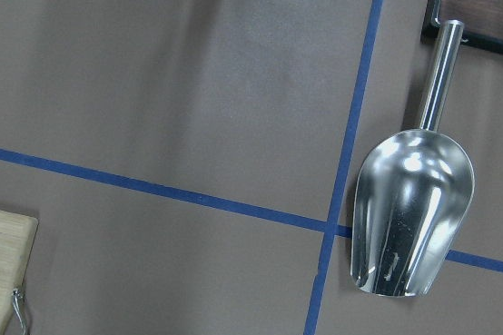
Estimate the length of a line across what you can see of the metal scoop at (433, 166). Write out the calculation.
Physical size ≈ 8.2 cm
Opposite edges: (383, 142), (473, 185)
Size in pixels = √((473 − 383)² + (185 − 142)²) = 100 px
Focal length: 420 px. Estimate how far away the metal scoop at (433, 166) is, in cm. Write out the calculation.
Distance = focal length × physical size ÷ size in pixels = 420 × 8.2 ÷ 100 = 34.4 cm
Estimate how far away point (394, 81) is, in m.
0.40
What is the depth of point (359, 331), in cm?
38.0
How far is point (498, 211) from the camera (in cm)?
39.3
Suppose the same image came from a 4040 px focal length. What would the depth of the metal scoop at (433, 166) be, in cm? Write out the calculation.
Distance = focal length × physical size ÷ size in pixels = 4040 × 8.2 ÷ 100 = 331.3 cm
